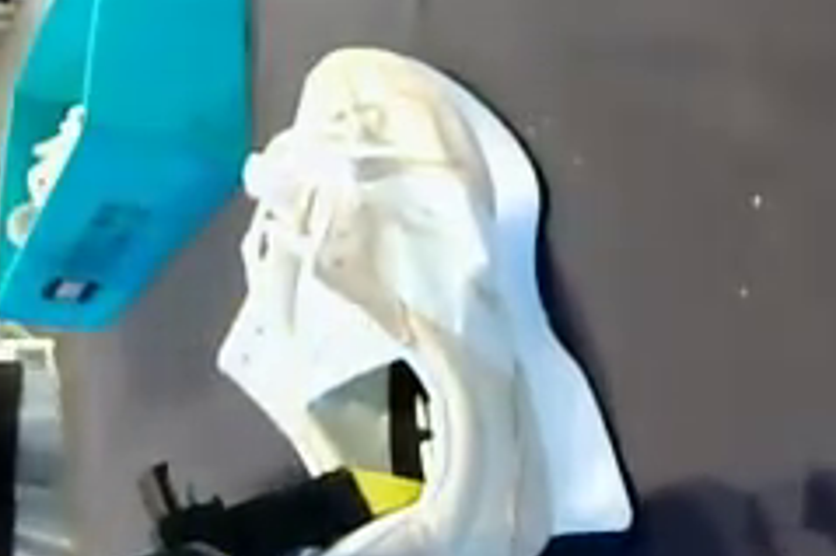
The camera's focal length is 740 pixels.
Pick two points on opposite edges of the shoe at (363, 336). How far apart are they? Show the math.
True span ≈ 13.5 cm
Opposite edges: (228, 375), (537, 286)
Apparent span = √((537 - 228)² + (375 - 286)²) = 322 px
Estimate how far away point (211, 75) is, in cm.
52.0
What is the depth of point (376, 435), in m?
0.311
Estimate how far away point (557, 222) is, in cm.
32.5
